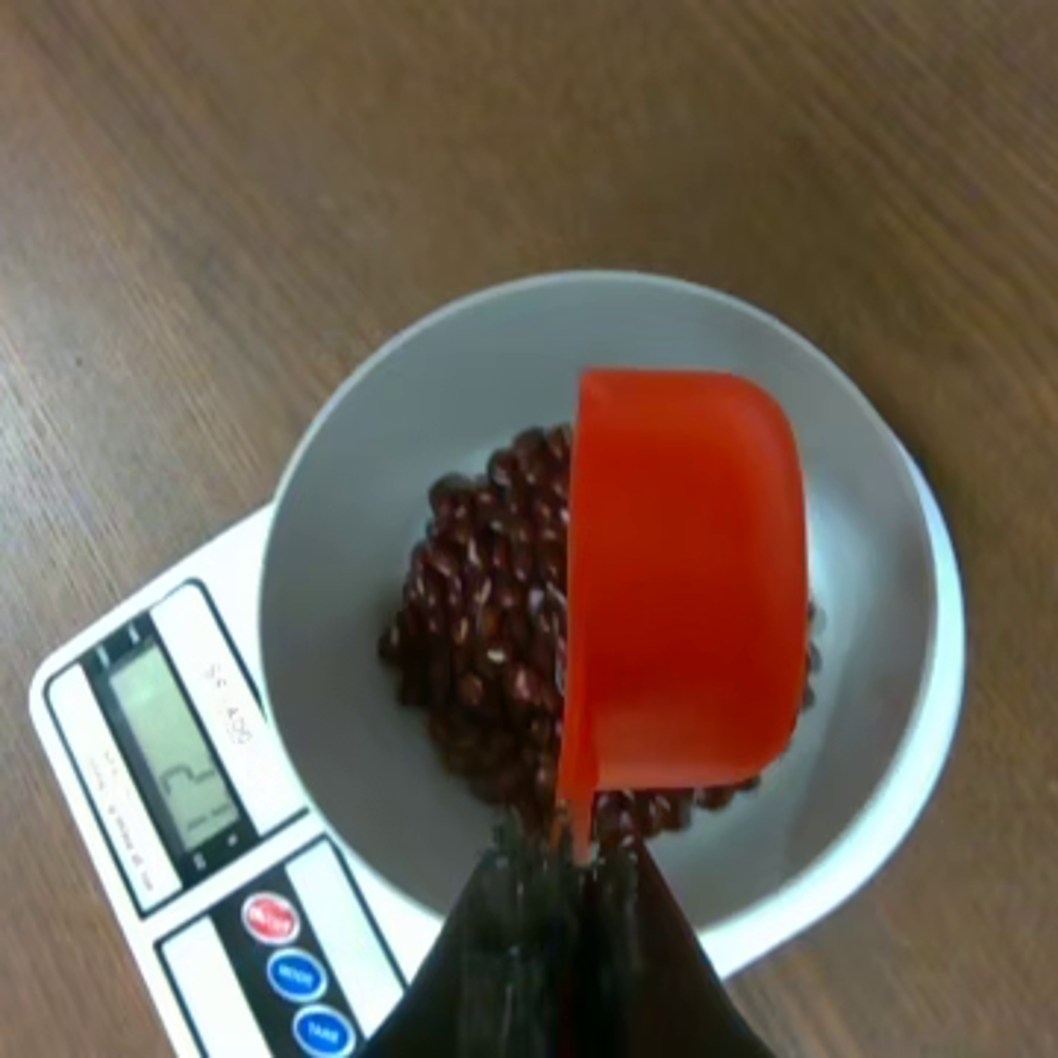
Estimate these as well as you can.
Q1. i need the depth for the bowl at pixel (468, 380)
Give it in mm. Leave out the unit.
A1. 196

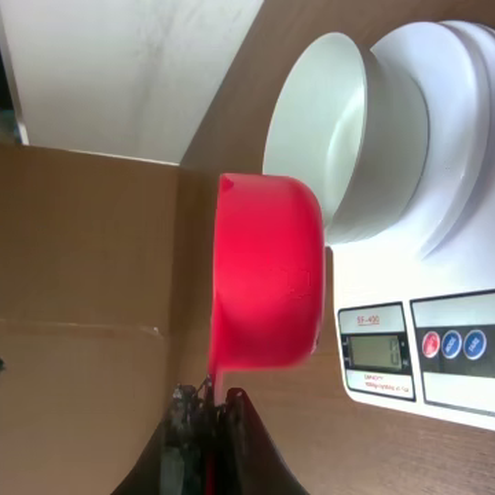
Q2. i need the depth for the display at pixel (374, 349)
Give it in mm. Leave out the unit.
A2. 279

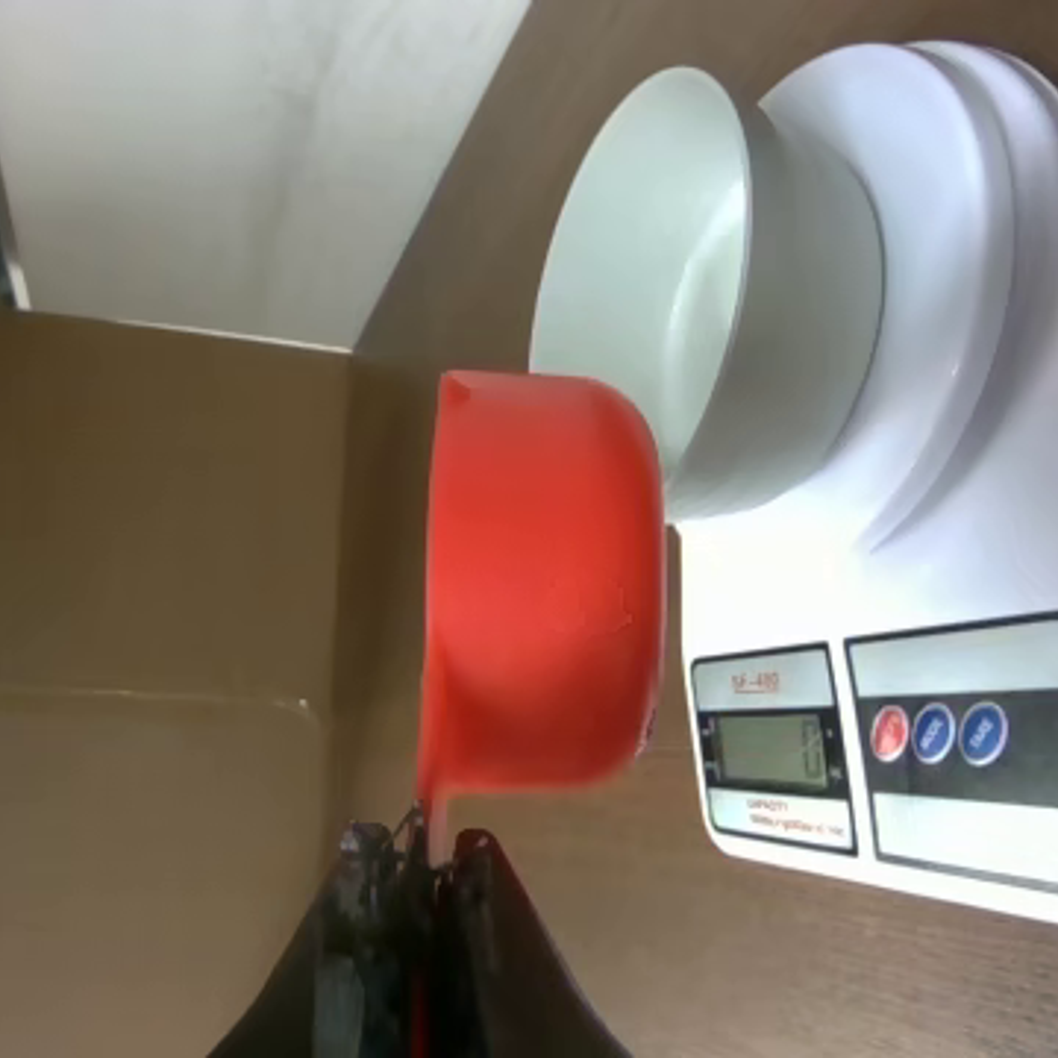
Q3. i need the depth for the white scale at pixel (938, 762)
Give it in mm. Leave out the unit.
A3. 220

